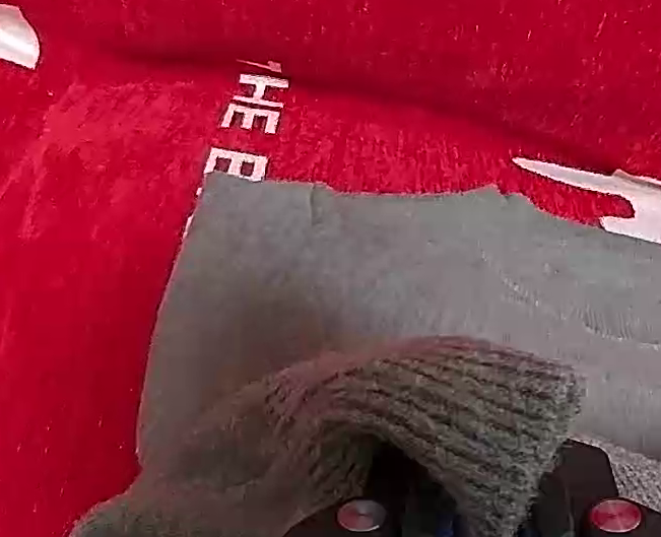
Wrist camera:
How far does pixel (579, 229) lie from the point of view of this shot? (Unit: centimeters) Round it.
The distance between the lens and pixel (579, 229) is 33 centimeters.

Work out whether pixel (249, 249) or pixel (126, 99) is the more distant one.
Of the two, pixel (249, 249) and pixel (126, 99), the farther is pixel (126, 99).

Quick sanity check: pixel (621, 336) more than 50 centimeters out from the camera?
no

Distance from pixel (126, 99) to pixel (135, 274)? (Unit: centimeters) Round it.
Pixel (135, 274) and pixel (126, 99) sit about 15 centimeters from each other.

